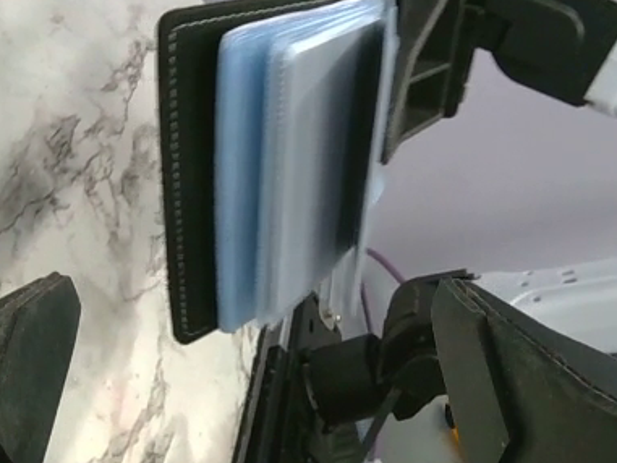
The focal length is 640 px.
Find the distance between point 514,188 and the camera. Use cm. 73.5 cm
Pick the nearer of point 598,212 and point 135,130. point 135,130
Which of point 310,216 or point 389,136 is the shorter distance from the camera? point 310,216
As seen in the photo, which lies farther from the camera: point 88,342 or point 141,84? point 141,84
What's the straight distance from point 514,188 over to point 598,212? Use cm. 10.3 cm
Please estimate how far point 88,342 lies from point 389,136. Use cm. 18.4 cm
Distance of point 141,84 relative to point 310,216? Use cm. 29.8 cm
